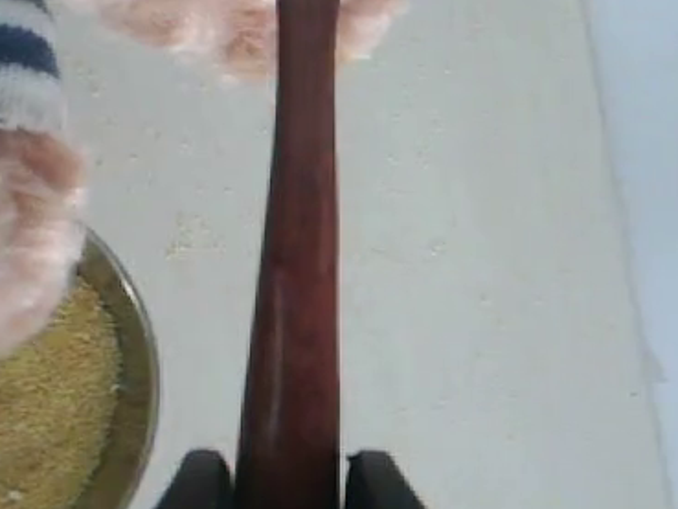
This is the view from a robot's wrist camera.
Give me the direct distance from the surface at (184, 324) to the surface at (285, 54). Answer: 26.5 cm
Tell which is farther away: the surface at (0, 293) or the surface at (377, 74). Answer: the surface at (377, 74)
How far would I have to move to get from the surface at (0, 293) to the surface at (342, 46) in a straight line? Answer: 11.3 cm
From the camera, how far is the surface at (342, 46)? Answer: 24.0 cm
